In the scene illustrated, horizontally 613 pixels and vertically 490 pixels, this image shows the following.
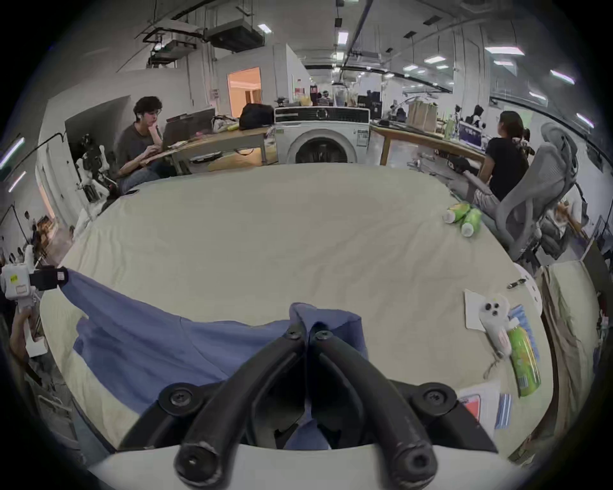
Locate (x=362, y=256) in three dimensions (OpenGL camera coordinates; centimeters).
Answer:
(11.3, -2.3, -35.6)

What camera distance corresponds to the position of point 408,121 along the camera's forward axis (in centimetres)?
93.6

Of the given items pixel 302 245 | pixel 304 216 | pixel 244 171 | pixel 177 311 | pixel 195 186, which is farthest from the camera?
pixel 244 171

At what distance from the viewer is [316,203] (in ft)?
1.70

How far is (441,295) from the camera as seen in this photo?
27.4 cm

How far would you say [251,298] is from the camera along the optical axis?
11.54 inches

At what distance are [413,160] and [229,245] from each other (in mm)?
3799

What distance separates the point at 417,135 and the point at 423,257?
97.1cm

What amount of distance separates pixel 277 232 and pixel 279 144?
0.89 meters

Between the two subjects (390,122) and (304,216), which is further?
(390,122)

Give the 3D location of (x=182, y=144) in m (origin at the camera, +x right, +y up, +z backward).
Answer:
(-0.778, 0.633, -0.854)

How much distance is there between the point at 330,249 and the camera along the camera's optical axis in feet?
1.23

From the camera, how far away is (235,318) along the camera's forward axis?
0.873ft

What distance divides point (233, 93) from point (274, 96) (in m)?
1.50

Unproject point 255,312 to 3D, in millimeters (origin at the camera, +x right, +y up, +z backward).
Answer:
(-82, -109, -275)

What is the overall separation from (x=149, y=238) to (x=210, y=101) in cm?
613.8

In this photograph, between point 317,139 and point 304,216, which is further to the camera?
point 317,139

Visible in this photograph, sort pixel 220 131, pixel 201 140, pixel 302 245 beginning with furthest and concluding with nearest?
pixel 220 131
pixel 201 140
pixel 302 245

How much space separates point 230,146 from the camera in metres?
0.98

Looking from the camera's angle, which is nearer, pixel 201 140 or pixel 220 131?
pixel 201 140

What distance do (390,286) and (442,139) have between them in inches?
48.45

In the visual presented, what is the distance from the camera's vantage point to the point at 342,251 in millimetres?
370

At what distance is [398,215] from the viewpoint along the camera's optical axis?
18.38 inches
